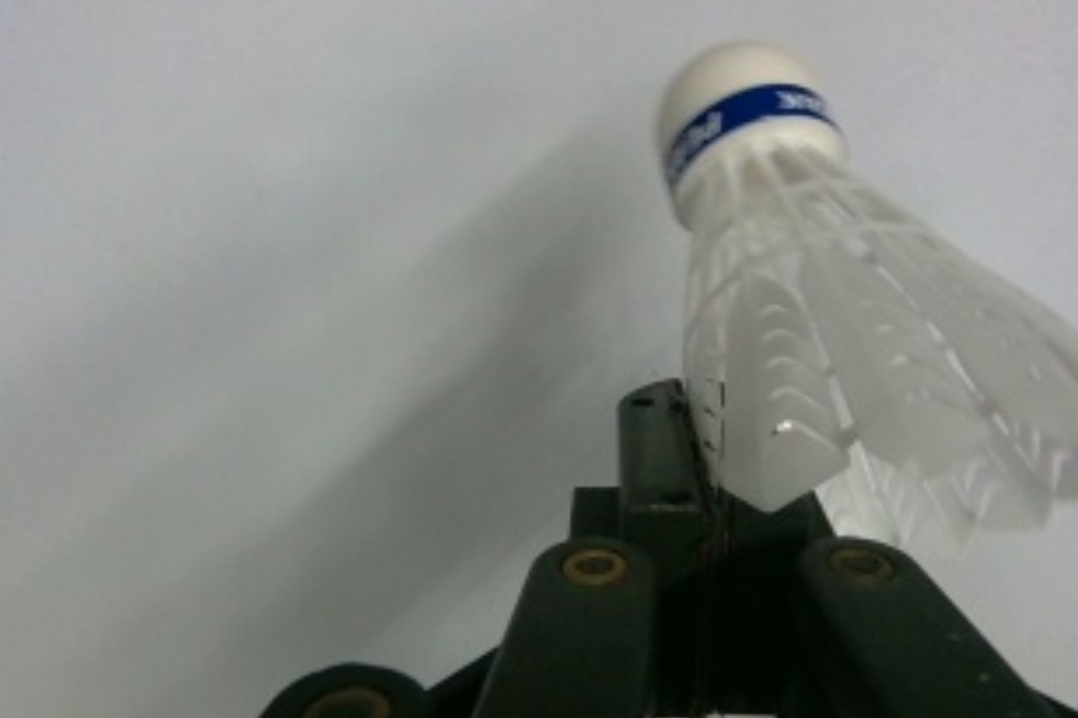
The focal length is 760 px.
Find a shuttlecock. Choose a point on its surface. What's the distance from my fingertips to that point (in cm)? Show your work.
Where the fingertips would meet: at (677, 471), depth: about 11.4 cm
Shuttlecock: at (852, 334), depth: about 8.6 cm
Ahead = object depth - fingertip depth = 8.6 - 11.4 = -2.8 cm
Right of the fingertips: about 1.8 cm
Down from the fingertips: about -1.7 cm
Straight-line distance = sqrt(ahead^2 + right^2 + down^2) = sqrt((-2.8)^2 + 1.8^2 + (-1.7)^2) = 3.7 cm
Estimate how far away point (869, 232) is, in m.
0.091
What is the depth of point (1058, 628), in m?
0.168
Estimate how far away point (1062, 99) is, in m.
0.185
